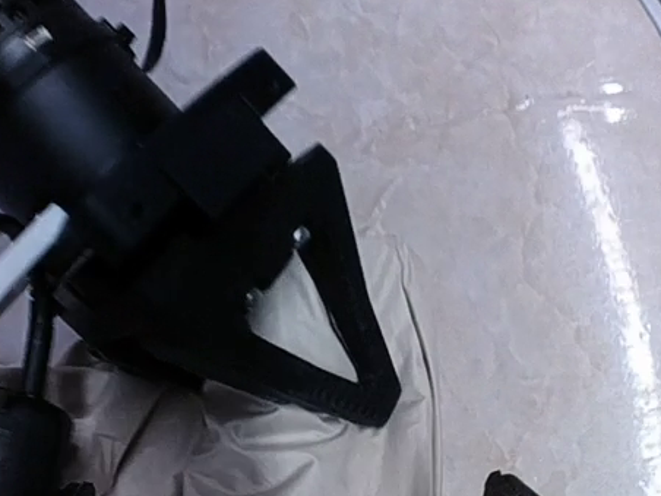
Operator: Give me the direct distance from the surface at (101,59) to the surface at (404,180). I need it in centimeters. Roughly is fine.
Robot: 13 cm
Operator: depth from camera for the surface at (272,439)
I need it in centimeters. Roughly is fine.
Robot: 17 cm
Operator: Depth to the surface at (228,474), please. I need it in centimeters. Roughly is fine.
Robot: 17 cm
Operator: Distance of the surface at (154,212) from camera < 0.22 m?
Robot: Yep
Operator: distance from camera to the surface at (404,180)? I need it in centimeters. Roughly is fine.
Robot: 21 cm
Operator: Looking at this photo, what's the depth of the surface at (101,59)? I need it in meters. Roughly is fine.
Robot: 0.12 m
